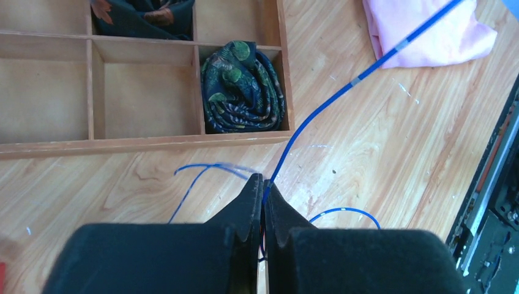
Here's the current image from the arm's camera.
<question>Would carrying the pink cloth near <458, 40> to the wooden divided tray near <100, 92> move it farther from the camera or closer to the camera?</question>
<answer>Closer.</answer>
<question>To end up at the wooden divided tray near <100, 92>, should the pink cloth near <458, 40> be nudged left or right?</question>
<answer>Left.</answer>
